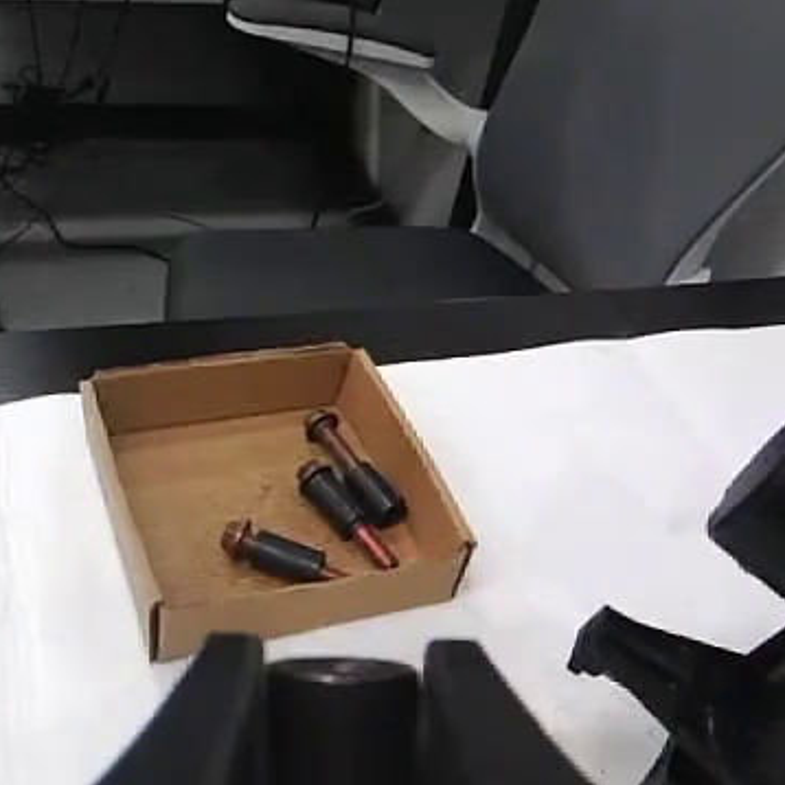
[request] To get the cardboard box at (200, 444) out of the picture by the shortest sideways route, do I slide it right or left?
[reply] left
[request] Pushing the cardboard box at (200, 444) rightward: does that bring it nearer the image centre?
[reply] yes
